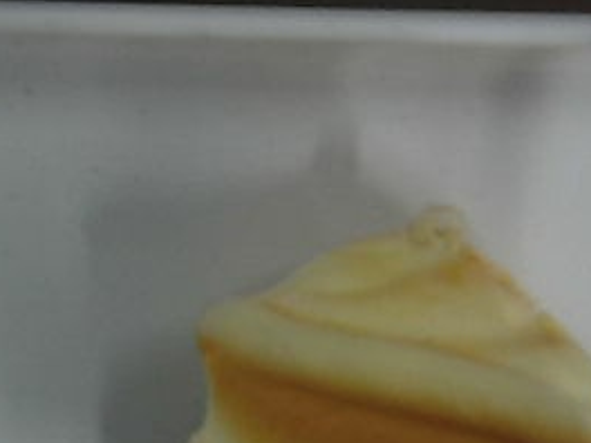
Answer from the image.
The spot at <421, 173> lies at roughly 5.7in from the camera.
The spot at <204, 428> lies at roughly 4.8in from the camera.
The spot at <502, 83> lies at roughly 5.5in from the camera.
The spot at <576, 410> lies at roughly 4.6in from the camera.
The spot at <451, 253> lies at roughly 4.9in from the camera.
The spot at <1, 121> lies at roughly 5.5in from the camera.
